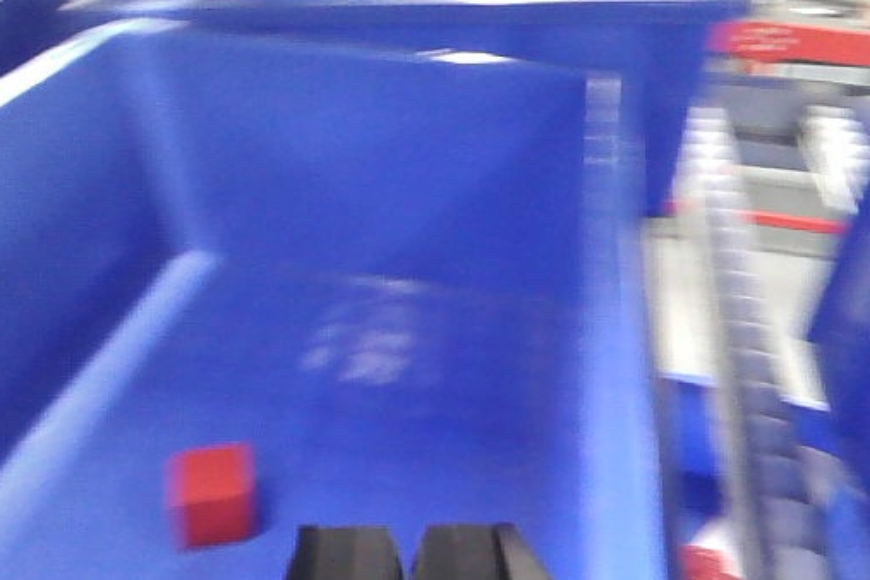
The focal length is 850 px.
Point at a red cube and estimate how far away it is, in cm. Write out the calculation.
Pixel: (211, 493)
Edge pixels: (206, 448), (221, 545)
Apparent size = √((221 − 206)² + (545 − 448)²) = 98 px
Actual size ≈ 4.9 cm
Depth = focal length × actual size / apparent size = 850 × 4.9 / 98 = 42.5 cm
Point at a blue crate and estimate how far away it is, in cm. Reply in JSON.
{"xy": [60, 313], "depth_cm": 53.3}
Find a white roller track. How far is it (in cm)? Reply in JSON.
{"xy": [745, 364], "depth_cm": 59.3}
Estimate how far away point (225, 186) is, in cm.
62.3
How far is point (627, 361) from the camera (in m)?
0.291
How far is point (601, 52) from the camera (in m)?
0.602
